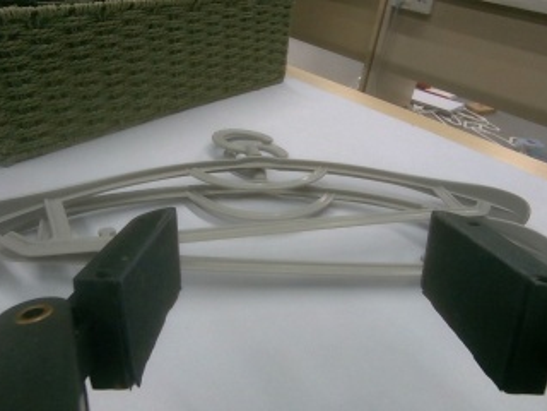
Input: What distance is point [240, 286] from the camera at, in cm? Answer in a sentence.
Output: Point [240, 286] has a depth from the camera of 24.2 centimeters.
Input: Who's farther from the camera here, point [416, 119] or point [505, 178]? Answer in a sentence.
Output: Between point [416, 119] and point [505, 178], the more distant from the lens is point [416, 119].
Input: Guess how far point [200, 148] is from the lens. Report lengths in cm. Answer in a sentence.
Output: From the look of it, point [200, 148] is 37.3 centimeters from the camera.
Input: Find the depth of point [105, 19]. Report lengths in cm. Answer in a sentence.
Output: Point [105, 19] has a depth from the camera of 32.4 centimeters.
Input: For the log: distance between point [416, 119] and point [240, 286], in cm? Answer in a sentence.
Output: Point [416, 119] and point [240, 286] are 40.3 centimeters apart.
Input: Say which is nearer to the lens: point [535, 319] or point [323, 23]. Answer in a sentence.
Output: Of point [323, 23] and point [535, 319], the one nearer the lens is point [535, 319].
Input: Estimate, in the real 3D scene, the distance from point [323, 23] to point [535, 319]. Report lengths in cm. Answer in a sentence.
Output: As the crow flies, point [323, 23] to point [535, 319] is 174.0 centimeters.
Input: What is the distance between point [200, 148] and point [505, 178], measured point to point, in cm? Answer in a sentence.
Output: The real-world distance between point [200, 148] and point [505, 178] is approximately 31.6 centimeters.
